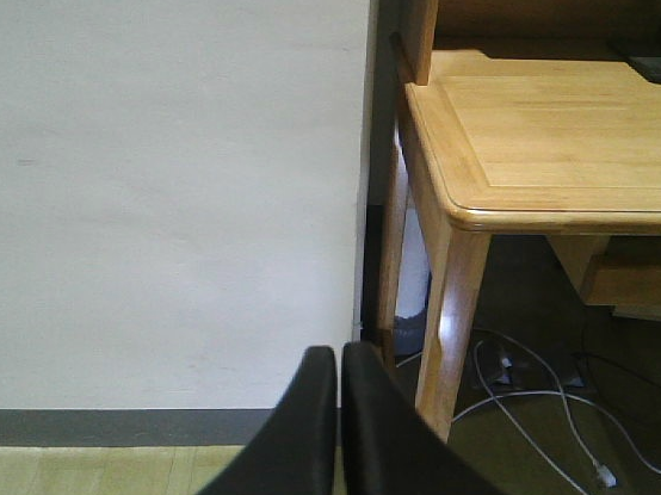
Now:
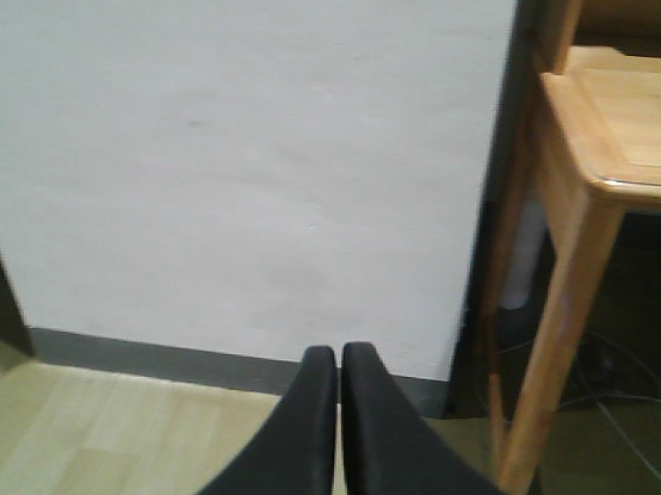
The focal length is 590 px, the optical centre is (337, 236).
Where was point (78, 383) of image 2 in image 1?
out of view
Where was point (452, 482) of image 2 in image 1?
on the gripper
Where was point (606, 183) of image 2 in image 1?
[467, 212]
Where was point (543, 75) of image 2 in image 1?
[407, 86]
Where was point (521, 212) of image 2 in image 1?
[406, 223]
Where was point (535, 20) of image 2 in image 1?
[396, 25]
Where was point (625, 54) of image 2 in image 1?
[489, 57]
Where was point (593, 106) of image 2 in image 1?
[456, 120]
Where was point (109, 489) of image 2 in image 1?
out of view
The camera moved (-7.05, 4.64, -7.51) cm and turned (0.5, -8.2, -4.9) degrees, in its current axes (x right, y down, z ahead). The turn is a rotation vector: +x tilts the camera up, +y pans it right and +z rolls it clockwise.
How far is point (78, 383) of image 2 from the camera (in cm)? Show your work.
Same point in image 1: out of view, so can't triangulate
Estimated depth ≈ 130.2 cm
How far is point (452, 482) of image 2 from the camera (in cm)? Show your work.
Same point in image 1: it moves with the camera, so can't triangulate
Estimated depth ≈ 7.2 cm
